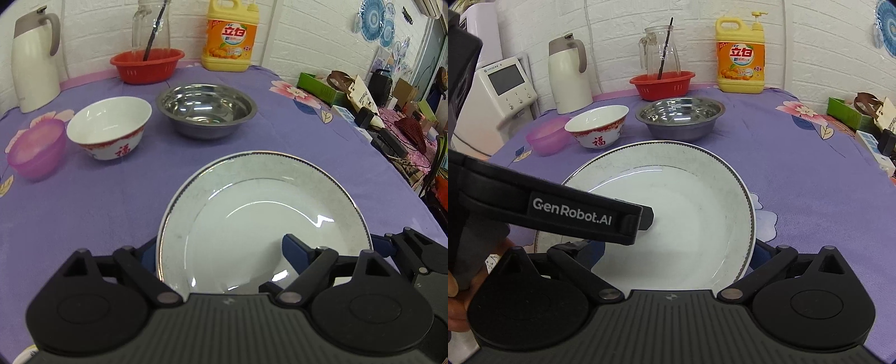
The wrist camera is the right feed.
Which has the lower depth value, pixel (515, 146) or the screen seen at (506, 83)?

Pixel (515, 146)

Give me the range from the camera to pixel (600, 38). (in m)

0.554 meters

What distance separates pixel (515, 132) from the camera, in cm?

61.4 centimeters

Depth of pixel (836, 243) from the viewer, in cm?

14.7 centimeters

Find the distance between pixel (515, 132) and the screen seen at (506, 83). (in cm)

19.4 centimeters

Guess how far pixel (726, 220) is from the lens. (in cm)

13.8 centimeters

